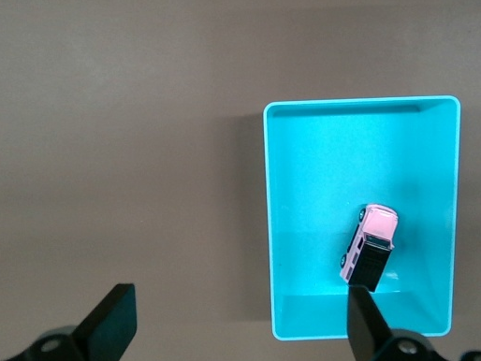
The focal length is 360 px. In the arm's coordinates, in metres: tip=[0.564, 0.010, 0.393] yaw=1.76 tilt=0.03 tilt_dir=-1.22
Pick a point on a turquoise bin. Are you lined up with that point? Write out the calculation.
Turquoise bin: at (340, 155)
Going straight down, the gripper lands at: (265, 181)
Gap right in the picture: about 0.112 m
Gap up in the picture: about 0.020 m
Picture right, in the arm's axes = (cos(yaw), sin(yaw)) = (cos(1.76), sin(1.76)) = (-0.188, 0.982)
Picture up, in the arm's axes = (-sin(yaw), cos(yaw)) = (-0.982, -0.188)
Move = gap right * picture right + gap up * picture up = 0.112 * (-0.188, 0.982) + 0.020 * (-0.982, -0.188) = (-0.041, 0.106) m
Goal = tip + move = (0.564, 0.010) + (-0.041, 0.106) = (0.523, 0.116) m
Distance to move = sqrt((-0.041)^2 + 0.106^2) = 0.114 m
Lined up (within 0.02 m)? 0.114 >= 0.02, so no
